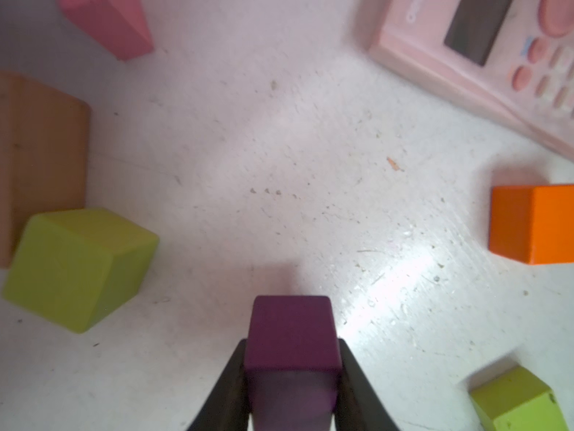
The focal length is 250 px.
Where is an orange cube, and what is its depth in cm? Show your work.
Location: (544, 224)
Endpoints: (545, 185), (547, 264)
Apparent size = √((547 - 545)² + (264 - 185)²) = 79 px
True size ≈ 2.9 cm
Depth = focal length × true size / apparent size = 250 × 2.9 / 79 = 9.2 cm
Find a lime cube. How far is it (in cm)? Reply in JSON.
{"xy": [79, 265], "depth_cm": 7.9}
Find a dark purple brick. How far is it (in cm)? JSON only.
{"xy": [290, 327], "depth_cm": 8.2}
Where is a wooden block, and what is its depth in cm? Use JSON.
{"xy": [6, 159], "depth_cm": 7.5}
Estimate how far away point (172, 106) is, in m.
0.10
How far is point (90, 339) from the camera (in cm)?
11.2
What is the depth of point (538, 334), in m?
0.12
